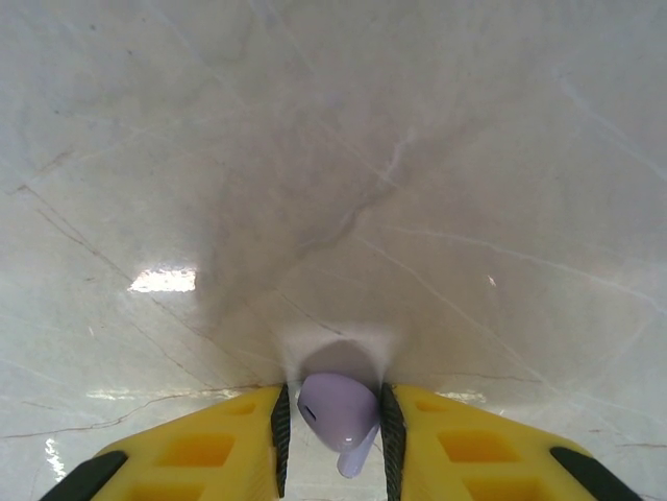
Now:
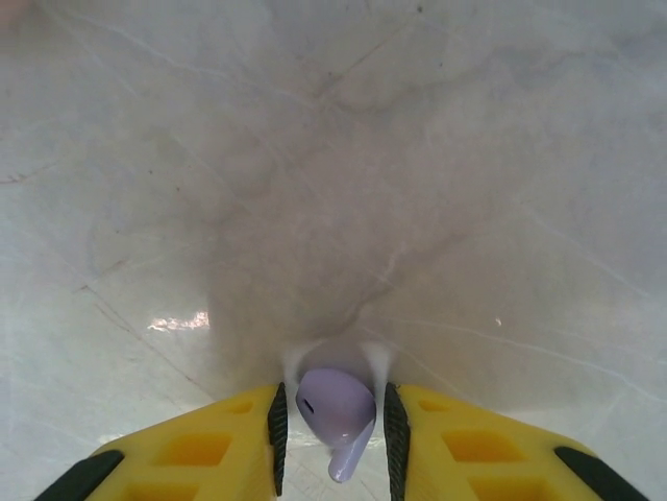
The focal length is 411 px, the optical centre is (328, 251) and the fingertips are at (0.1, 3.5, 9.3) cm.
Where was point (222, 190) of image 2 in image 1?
[186, 54]
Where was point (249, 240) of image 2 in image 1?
[223, 124]
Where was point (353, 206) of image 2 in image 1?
[352, 77]
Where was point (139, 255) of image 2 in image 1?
[86, 144]
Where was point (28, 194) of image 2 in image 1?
out of view
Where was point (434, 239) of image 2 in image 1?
[448, 124]
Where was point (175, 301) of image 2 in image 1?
[135, 205]
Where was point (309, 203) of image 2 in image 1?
[296, 72]
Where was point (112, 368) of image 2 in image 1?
[67, 291]
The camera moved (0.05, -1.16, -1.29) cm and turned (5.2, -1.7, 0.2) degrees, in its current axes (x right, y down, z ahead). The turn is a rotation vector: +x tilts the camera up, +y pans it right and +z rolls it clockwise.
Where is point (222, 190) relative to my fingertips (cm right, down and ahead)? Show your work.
Same point in image 1: (186, 54)
Lens distortion: small
Corrected for the turn = (186, 54) rotated by (-5.2, 1.7, -0.2) degrees = (204, 100)
Disparity in y = 100 - 190 = -90 px
Pixels from centre = 100 - 251 = -151 px
Depth = (focal length * move down - pixels from centre * move ahead) / disparity = (411 * (-1.16) - (-151) * (-1.29)) / (-90) = (-476.76 - 194.79) / (-90) = -671.55 / (-90) = 7.5 cm
Right of the camera = (x - centre x) * depth / focal length = (222 - 328) * 7.5 / 411 = -1.9 cm
Down from the camera = (y - centre y) * depth / focal length = (190 - 251) * 7.5 / 411 = -1.1 cm
From the fingertips = (right, down, depth) - fingertips = (-1.9, -1.1, 7.5) - (0.1, 3.5, 9.3) = (-2.0, -4.6, -1.8) cm
Between the fingers? no
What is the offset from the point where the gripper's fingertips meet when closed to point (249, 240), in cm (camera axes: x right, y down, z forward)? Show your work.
Same point in image 1: (223, 124)
Lens distortion: small
Corrected for the turn = (223, 124) rotated by (-5.2, 1.7, -0.2) degrees = (238, 165)
Disparity in y = 165 - 240 = -75 px
Pixels from centre = 165 - 251 = -86 px
Depth = (focal length * move down - pixels from centre * move ahead) / disparity = (411 * (-1.16) - (-86) * (-1.29)) / (-75) = (-476.76 - 110.94) / (-75) = -587.7 / (-75) = 7.8 cm
Right of the camera = (x - centre x) * depth / focal length = (249 - 328) * 7.8 / 411 = -1.5 cm
Down from the camera = (y - centre y) * depth / focal length = (240 - 251) * 7.8 / 411 = -0.2 cm
From the fingertips = (right, down, depth) - fingertips = (-1.5, -0.2, 7.8) - (0.1, 3.5, 9.3) = (-1.6, -3.7, -1.5) cm
Between the fingers? no
